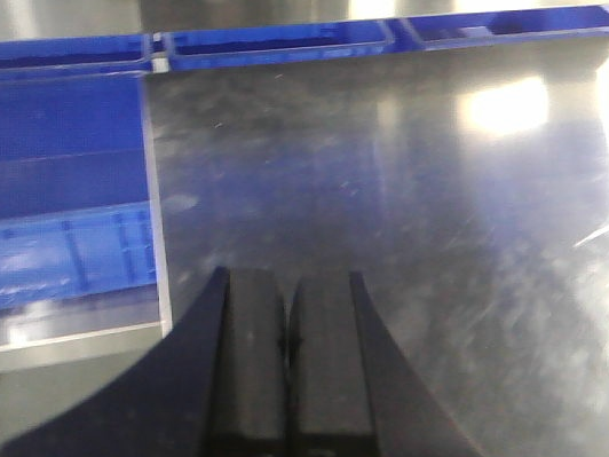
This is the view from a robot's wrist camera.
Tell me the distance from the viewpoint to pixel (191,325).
roughly 98 millimeters
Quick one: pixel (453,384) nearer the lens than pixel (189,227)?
yes
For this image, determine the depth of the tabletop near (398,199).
roughly 425 millimeters
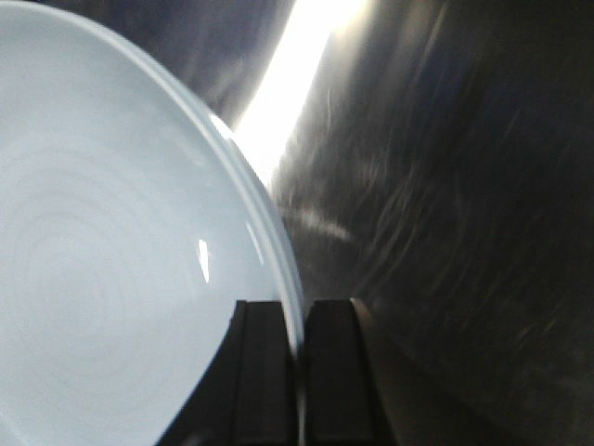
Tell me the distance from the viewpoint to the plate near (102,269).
roughly 144 millimeters
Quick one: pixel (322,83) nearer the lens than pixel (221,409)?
no
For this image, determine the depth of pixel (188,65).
roughly 341 millimeters
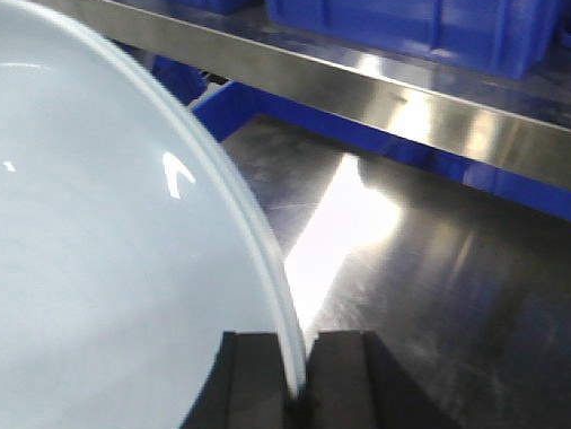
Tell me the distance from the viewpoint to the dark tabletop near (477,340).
roughly 436 millimeters
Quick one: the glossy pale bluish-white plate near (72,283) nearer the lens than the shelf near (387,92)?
yes
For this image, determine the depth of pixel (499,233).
roughly 509 millimeters
